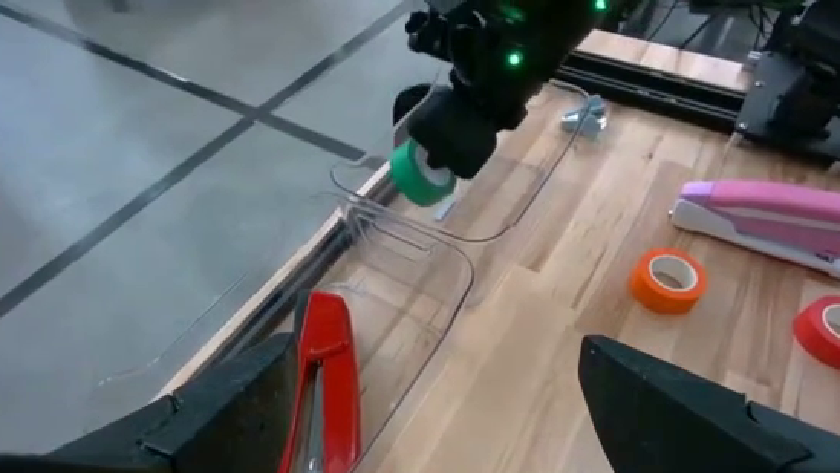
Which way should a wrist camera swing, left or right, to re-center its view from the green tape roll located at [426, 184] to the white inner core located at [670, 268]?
Right

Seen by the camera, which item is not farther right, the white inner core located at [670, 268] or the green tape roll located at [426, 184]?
The green tape roll

